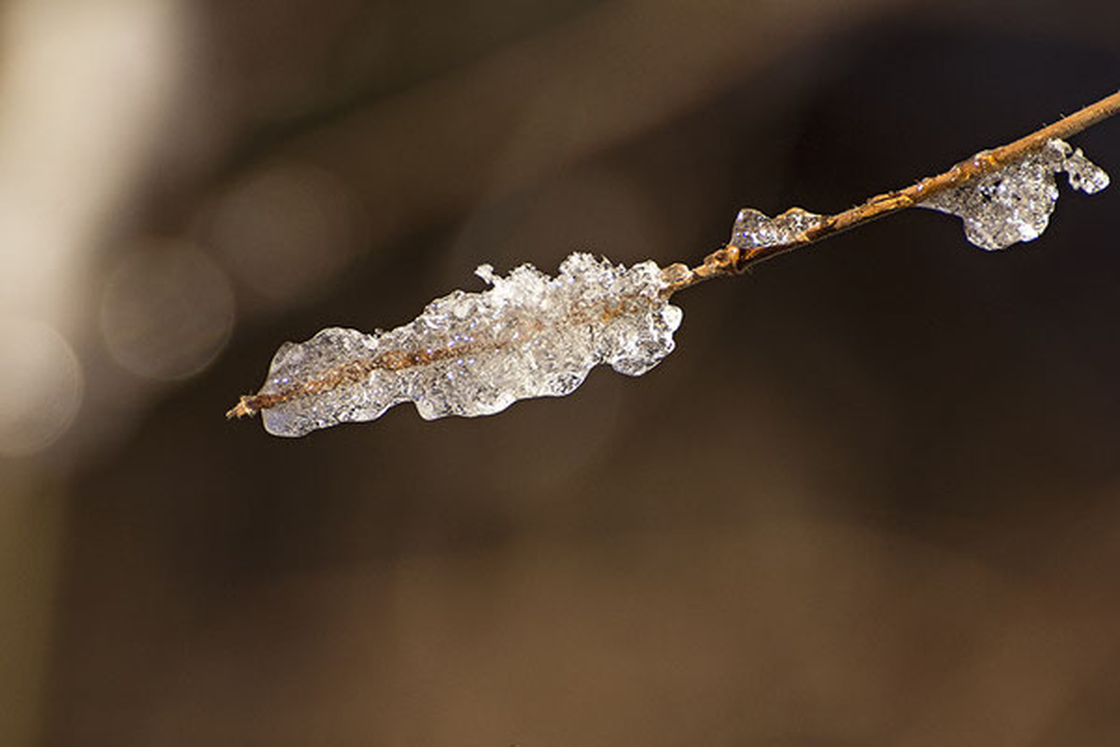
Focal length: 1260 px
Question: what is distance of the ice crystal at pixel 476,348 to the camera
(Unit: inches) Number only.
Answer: 4.6

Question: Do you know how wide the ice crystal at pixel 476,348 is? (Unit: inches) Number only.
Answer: 0.5

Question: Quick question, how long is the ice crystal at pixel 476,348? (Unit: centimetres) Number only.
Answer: 4.0

